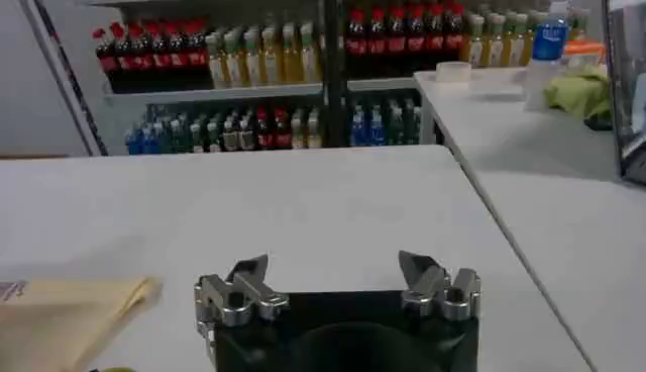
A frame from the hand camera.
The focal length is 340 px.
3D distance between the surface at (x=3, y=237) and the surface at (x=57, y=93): 80.5 inches
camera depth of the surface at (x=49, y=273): 14.9 inches
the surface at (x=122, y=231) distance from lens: 17.3 inches
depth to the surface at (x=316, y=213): 17.8 inches
